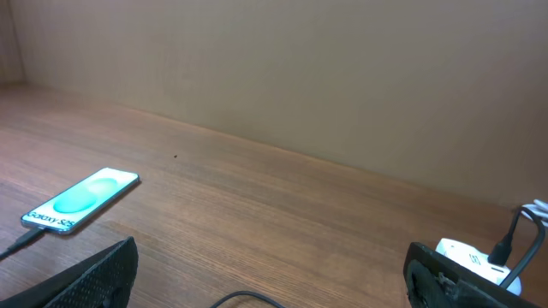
Determine the lateral and vertical displacement of the end effector required to align it with the white adapter in the gripper's frame. [centimeters] Reply in plain English.
Slide 24.0cm to the right and 16.8cm down.
Along the direction of approach, how far does the white adapter lie ahead of the tips in centimeters? Reply in plain English.
Estimated 14.2cm.
